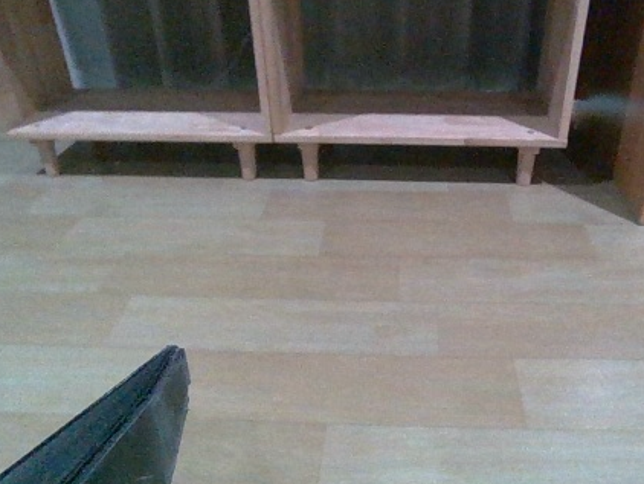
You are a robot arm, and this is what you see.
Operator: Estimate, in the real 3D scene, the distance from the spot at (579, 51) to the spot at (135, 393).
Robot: 119.7 cm
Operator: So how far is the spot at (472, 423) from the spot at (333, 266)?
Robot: 39.0 cm
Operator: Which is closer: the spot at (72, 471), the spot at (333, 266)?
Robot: the spot at (72, 471)
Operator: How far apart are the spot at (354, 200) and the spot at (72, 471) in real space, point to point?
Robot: 116.6 cm
